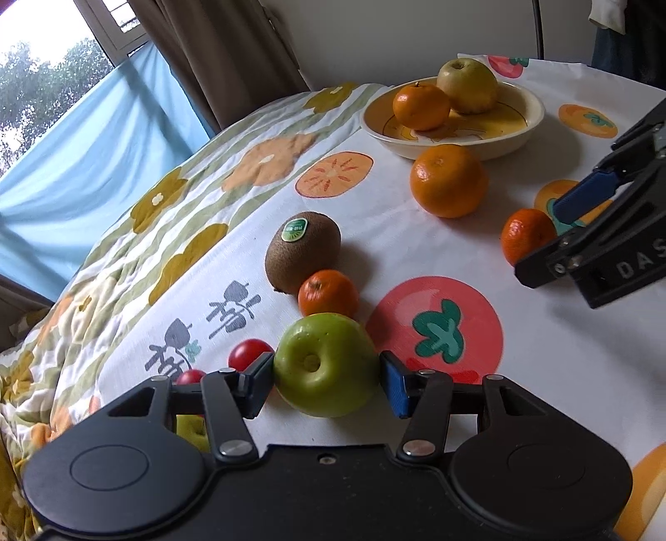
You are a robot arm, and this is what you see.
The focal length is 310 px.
### what is distance between the point at x=280, y=157 and the green apple near x=327, y=364
A. 775 mm
B. 1264 mm
C. 292 mm
D. 476 mm
A.

### Estimate how far the point at x=473, y=347 lies from the point at x=548, y=416 in the physical scene.
A. 10 mm
B. 21 mm
C. 44 mm
D. 93 mm
D.

### In this picture, how far from the camera is the green apple near x=327, y=364?
A. 68 mm
B. 126 mm
B.

### Compare the depth of the point at x=280, y=157 and the point at x=525, y=303. Which is farther?
A. the point at x=525, y=303
B. the point at x=280, y=157
B.

